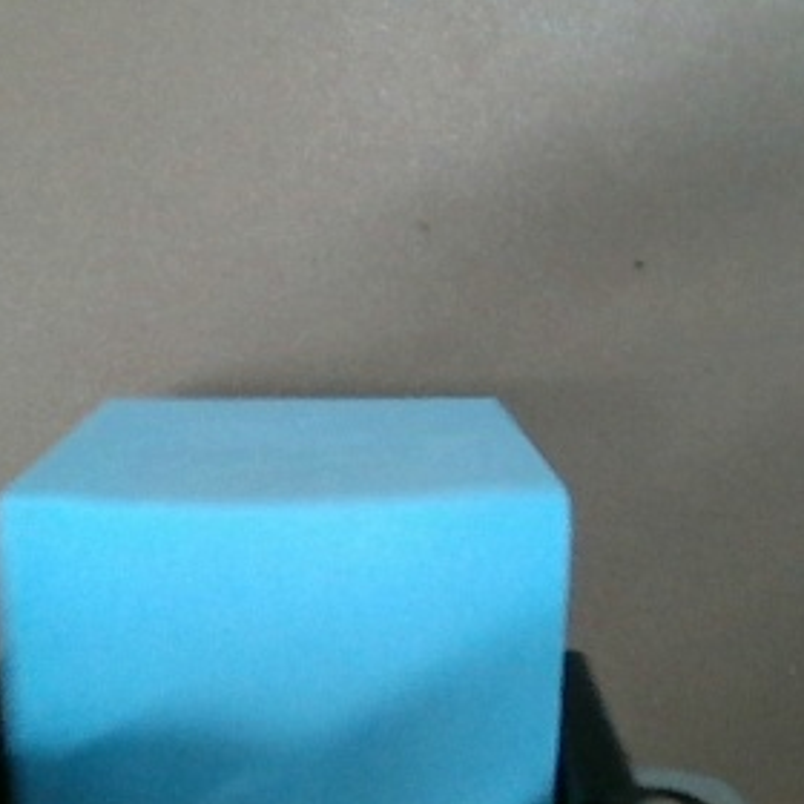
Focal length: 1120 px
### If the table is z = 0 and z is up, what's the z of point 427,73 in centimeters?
0.0

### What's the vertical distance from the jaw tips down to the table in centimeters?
2.0

